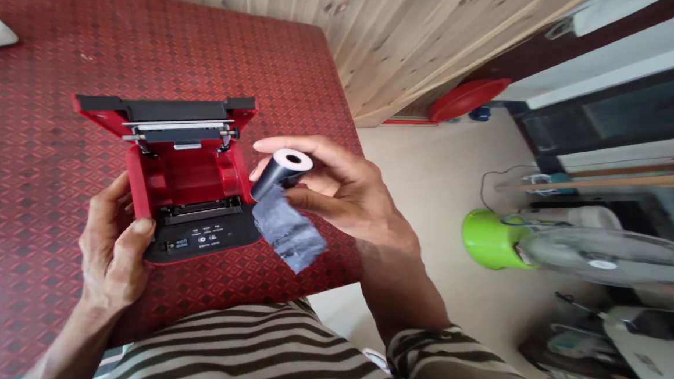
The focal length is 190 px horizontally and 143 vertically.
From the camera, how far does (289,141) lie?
0.431 ft

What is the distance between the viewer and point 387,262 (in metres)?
0.23

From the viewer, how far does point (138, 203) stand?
0.387 ft

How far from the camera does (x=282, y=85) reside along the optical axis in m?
0.35

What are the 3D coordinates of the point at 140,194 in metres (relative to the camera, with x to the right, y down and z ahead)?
(-0.174, 0.008, 0.119)

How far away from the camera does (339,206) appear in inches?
5.99

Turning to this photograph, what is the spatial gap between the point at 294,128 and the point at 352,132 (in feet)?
0.44

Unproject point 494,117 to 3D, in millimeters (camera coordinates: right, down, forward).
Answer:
(1500, -1014, 2784)

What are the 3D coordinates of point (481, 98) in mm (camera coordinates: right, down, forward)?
(1033, -967, 2039)

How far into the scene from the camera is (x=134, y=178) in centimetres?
11.7

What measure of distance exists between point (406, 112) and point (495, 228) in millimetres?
1430

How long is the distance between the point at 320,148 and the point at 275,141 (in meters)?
0.03

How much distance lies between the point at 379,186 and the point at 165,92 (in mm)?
349

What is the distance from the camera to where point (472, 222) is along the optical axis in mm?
2210

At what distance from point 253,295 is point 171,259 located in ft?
0.56

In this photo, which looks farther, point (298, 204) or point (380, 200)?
point (380, 200)

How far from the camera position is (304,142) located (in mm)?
134

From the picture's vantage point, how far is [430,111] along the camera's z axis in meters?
1.93

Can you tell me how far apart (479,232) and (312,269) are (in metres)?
2.20

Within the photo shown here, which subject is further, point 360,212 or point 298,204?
point 360,212
